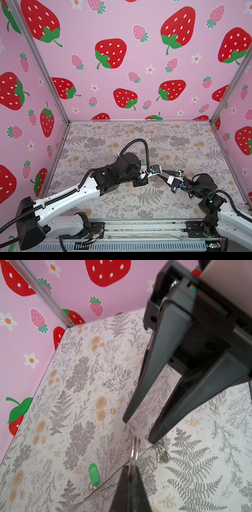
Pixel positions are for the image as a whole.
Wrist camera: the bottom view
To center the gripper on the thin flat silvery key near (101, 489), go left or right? Confirmed: left.
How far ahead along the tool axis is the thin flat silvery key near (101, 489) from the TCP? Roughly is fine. About 13 cm.
